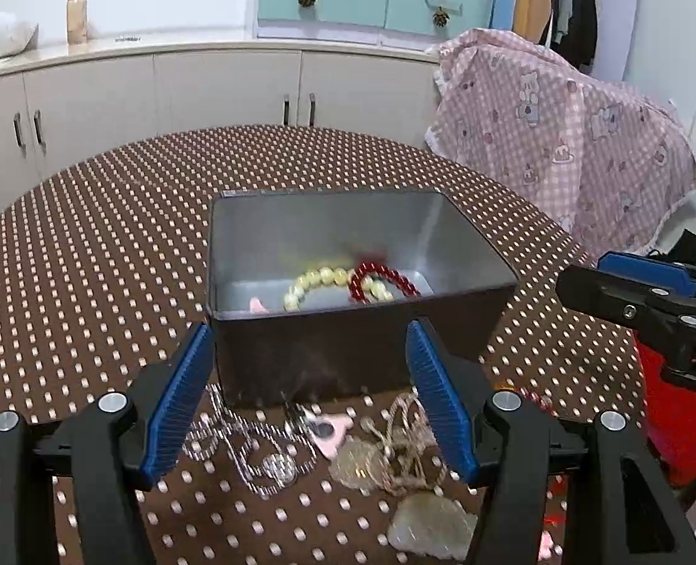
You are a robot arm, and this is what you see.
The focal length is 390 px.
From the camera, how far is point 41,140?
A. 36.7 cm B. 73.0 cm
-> B.
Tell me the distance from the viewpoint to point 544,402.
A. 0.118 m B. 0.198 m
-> B.
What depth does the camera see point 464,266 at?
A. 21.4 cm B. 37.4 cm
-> A.
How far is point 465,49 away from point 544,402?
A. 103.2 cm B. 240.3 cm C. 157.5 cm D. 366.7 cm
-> A.
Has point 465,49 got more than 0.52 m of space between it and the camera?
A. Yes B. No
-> A.
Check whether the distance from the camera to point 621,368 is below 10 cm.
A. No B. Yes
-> A.
